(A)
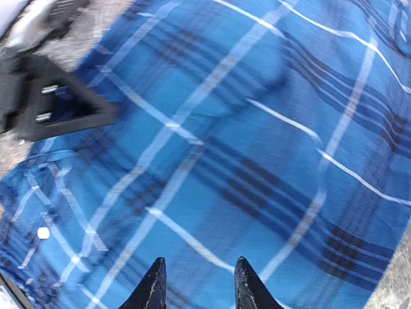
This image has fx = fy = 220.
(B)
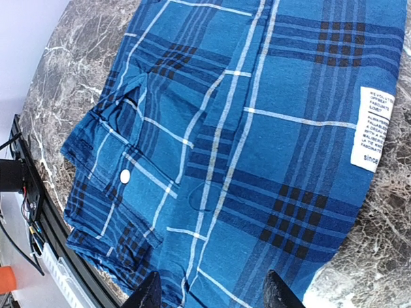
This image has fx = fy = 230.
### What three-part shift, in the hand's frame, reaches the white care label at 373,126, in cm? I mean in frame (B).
9.5 centimeters to the right, then 5.8 centimeters up, then 5.1 centimeters forward

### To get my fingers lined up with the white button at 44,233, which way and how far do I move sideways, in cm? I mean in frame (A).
17.6 centimeters to the left

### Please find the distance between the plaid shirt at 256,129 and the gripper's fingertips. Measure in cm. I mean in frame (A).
11.6 centimeters

